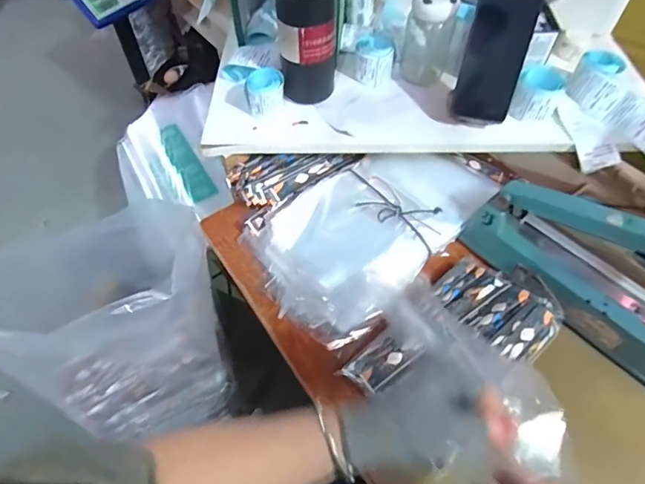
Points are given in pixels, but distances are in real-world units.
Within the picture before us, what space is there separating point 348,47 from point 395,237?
1.123 ft

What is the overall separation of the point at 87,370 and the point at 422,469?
51.1cm

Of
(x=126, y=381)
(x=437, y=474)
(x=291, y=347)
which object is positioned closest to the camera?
(x=437, y=474)

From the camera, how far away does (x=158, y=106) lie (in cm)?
106.1

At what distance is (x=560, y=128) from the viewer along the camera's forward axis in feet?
2.01

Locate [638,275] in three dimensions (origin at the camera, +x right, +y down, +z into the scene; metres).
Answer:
(0.420, 0.045, 0.574)

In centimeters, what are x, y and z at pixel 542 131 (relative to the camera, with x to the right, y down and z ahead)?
(31.7, -16.0, 61.5)

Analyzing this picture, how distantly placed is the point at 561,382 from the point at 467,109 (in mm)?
450

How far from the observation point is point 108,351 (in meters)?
0.65

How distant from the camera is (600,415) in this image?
64.2 cm

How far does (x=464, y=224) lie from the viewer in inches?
24.88

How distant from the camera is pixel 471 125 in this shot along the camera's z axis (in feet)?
2.03

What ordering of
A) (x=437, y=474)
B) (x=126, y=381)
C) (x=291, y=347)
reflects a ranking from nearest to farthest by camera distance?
(x=437, y=474) → (x=291, y=347) → (x=126, y=381)

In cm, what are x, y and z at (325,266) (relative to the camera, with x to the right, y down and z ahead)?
(0.3, 3.5, 59.5)

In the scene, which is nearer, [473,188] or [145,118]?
[473,188]

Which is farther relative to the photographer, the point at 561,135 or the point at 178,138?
the point at 178,138

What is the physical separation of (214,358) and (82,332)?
0.665 feet

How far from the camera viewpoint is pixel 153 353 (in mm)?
667

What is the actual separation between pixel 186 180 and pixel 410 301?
0.62 m

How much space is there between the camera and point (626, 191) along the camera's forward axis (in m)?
0.60

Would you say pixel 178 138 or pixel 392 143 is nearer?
pixel 392 143

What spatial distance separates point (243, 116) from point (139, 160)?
512 mm

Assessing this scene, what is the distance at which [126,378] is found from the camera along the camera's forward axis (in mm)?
654
